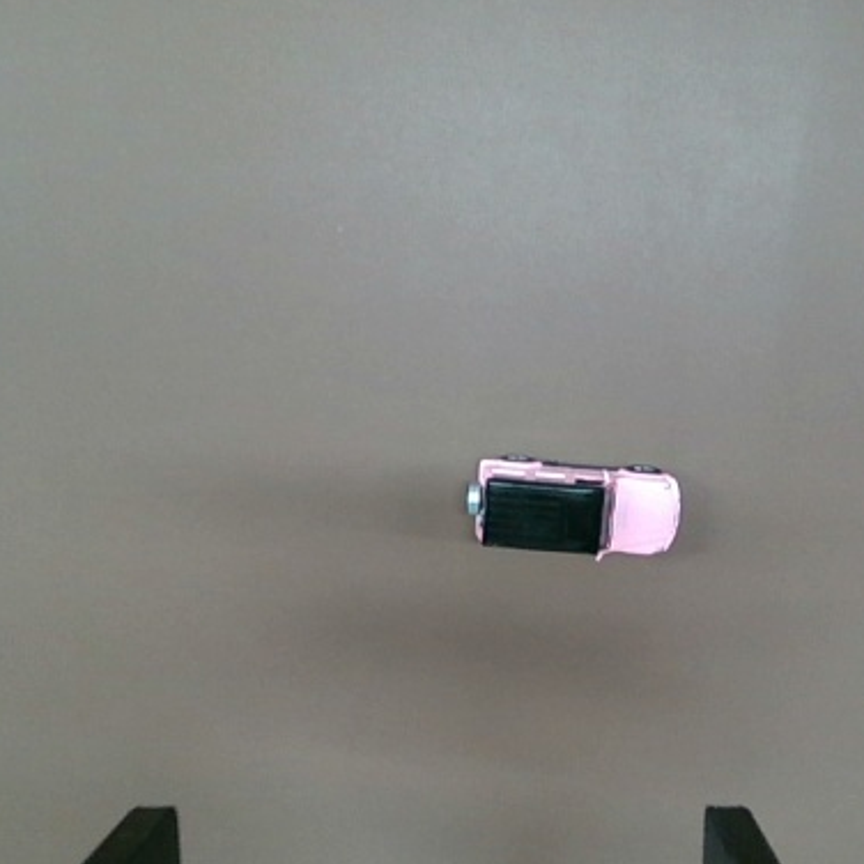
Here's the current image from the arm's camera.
range to the toy (cm):
53.9
grip width for the toy (cm):
5.3
the toy estimated length (cm):
13.2
